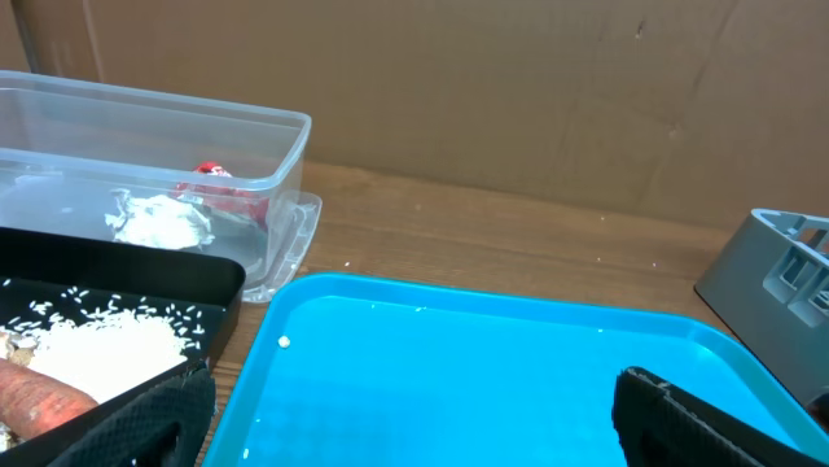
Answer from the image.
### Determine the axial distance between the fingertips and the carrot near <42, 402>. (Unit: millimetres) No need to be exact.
Approximately 79 millimeters.

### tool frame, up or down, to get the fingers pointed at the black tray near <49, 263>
You'd move down.

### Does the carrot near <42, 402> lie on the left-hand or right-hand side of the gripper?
The answer is left.

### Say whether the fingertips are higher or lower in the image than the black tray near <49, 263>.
In the image, the fingertips appear lower than the black tray near <49, 263>.

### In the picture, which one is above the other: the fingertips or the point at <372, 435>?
The fingertips appear above the point at <372, 435> in the picture.

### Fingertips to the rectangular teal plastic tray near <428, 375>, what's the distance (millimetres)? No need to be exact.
About 222 millimeters.

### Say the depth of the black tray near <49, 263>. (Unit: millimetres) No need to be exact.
It's 314 millimeters away.

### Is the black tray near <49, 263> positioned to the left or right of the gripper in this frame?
I'd say left.

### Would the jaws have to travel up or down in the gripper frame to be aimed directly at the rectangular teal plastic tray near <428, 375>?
It's down.

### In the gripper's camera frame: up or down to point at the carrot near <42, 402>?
That's a move down.

